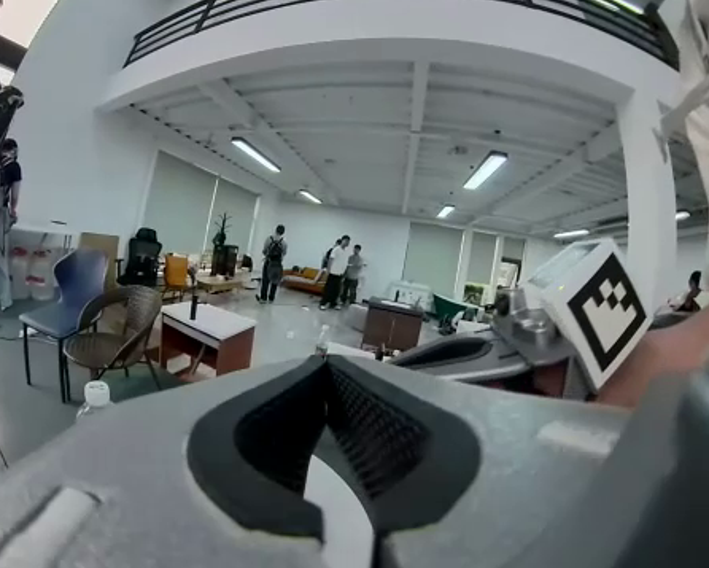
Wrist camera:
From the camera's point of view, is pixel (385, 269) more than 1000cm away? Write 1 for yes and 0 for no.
0
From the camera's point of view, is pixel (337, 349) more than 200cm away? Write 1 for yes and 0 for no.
0
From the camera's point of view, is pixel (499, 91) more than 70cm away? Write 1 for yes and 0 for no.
1
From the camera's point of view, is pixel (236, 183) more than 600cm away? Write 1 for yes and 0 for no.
0
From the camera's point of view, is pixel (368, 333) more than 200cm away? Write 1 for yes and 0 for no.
1
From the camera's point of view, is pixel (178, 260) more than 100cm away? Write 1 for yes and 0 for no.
1
